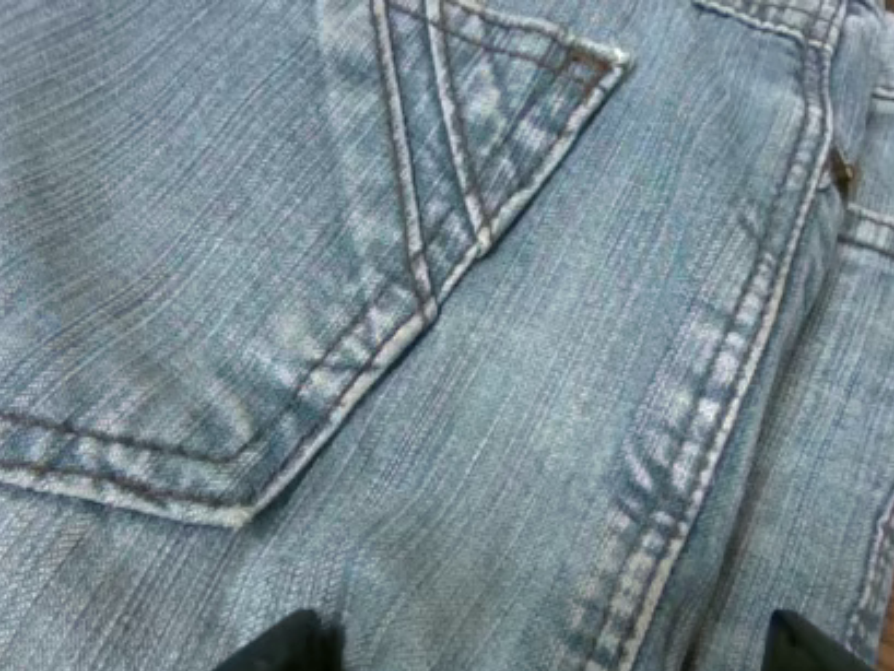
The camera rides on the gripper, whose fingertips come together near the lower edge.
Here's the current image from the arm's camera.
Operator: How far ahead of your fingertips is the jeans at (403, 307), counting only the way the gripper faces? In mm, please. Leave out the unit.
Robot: 47
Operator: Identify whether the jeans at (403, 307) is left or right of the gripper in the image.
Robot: left
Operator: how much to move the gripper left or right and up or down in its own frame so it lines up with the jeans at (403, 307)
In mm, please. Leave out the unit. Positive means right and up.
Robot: -26, 31
